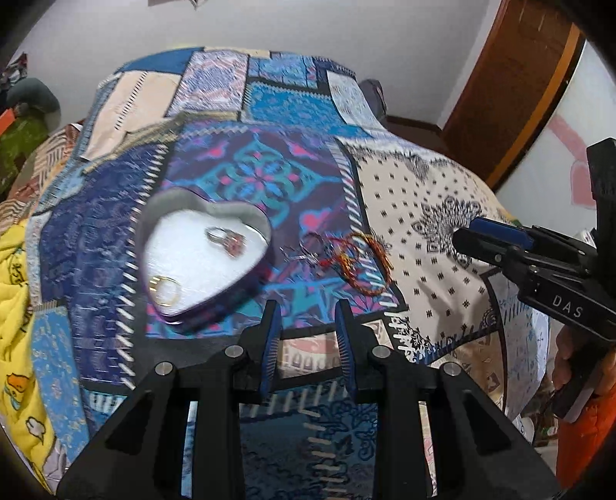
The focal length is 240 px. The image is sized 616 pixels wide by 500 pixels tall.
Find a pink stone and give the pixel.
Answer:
(228, 239)

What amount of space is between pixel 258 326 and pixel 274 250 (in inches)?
3.86

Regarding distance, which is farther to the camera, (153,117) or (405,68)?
(405,68)

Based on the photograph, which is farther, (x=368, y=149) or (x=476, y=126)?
(x=476, y=126)

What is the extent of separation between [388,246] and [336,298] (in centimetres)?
9.1

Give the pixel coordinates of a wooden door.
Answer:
[512, 89]

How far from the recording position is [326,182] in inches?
8.96

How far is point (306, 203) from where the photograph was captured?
0.216 meters

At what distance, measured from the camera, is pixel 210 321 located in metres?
0.143

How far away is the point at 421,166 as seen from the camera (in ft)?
0.981

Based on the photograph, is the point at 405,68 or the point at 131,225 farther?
the point at 405,68

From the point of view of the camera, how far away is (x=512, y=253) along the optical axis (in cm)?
10.1

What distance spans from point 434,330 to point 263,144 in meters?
0.253

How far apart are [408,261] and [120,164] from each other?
13.03 inches

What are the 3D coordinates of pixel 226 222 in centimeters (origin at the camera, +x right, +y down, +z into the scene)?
(-6.1, -1.8, 16.7)

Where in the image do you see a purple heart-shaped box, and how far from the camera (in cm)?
(216,312), 14.2 cm

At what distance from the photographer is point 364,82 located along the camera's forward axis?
125.6cm

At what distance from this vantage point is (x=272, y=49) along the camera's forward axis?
0.973 metres

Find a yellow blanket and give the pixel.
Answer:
(15, 277)

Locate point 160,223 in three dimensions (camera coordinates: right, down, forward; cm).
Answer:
(-11.3, -1.8, 15.4)

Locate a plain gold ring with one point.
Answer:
(166, 287)

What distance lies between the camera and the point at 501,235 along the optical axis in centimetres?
13.8
